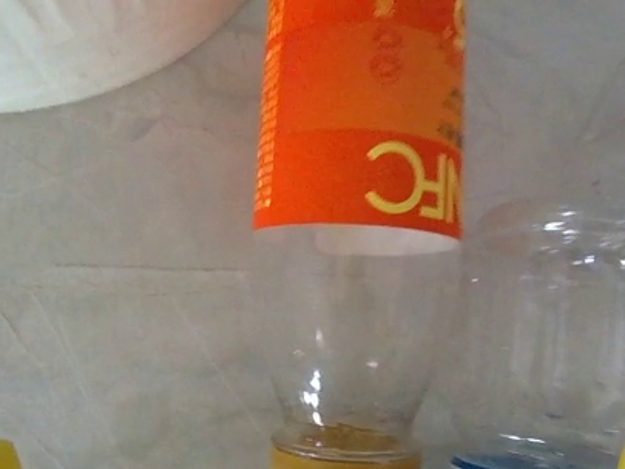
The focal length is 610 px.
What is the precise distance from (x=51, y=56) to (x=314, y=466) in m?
0.13

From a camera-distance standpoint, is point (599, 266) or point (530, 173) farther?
point (530, 173)

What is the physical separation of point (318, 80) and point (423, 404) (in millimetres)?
106

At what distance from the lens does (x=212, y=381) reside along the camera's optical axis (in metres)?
0.19

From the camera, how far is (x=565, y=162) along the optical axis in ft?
0.71

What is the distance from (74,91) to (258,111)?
0.06 m

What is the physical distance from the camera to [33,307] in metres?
0.19

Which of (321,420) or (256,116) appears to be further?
(256,116)

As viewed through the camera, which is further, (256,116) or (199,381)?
(256,116)

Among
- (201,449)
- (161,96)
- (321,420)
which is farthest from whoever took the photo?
(161,96)

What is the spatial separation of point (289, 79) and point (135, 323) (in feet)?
0.29

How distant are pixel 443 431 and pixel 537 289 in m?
0.05

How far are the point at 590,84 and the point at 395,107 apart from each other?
0.376 feet

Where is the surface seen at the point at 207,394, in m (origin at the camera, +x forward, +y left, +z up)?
(0.186, 0.032, -0.049)

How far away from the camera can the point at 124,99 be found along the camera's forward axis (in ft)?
0.67

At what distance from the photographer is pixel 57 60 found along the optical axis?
172 millimetres

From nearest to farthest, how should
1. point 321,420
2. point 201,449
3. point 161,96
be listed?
point 321,420
point 201,449
point 161,96

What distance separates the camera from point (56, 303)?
187 mm

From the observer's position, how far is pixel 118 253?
0.631ft

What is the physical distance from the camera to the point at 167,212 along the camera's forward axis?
19.7 centimetres

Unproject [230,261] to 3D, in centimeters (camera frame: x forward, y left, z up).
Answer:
(19.5, 2.6, -0.9)

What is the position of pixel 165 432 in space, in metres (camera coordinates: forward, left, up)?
(0.182, 0.044, -0.060)

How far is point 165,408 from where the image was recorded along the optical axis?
18.4 centimetres
